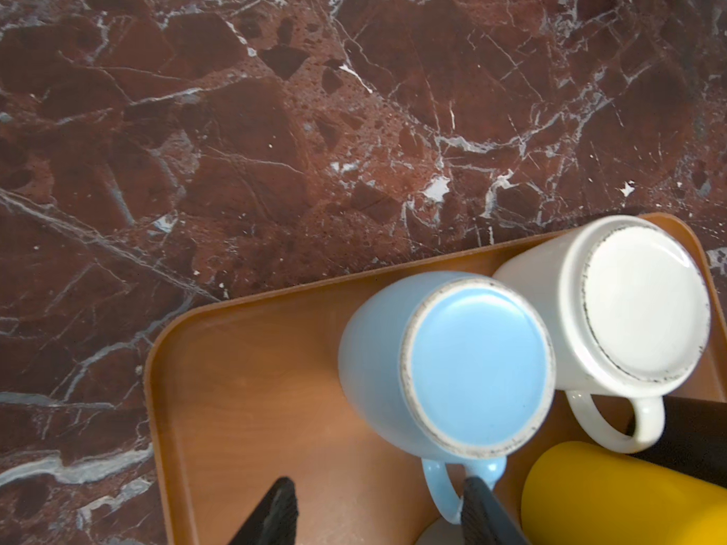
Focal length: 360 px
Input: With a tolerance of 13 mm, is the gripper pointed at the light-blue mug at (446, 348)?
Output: No.
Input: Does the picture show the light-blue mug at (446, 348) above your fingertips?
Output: Yes.
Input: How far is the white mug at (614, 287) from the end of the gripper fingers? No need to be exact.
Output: 14 cm.
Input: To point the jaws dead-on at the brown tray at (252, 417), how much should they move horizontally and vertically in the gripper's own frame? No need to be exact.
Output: 7 cm to the left, 6 cm down.
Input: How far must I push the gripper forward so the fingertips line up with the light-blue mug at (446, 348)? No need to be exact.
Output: Approximately 4 cm.
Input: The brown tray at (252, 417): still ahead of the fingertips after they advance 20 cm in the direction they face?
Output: No.
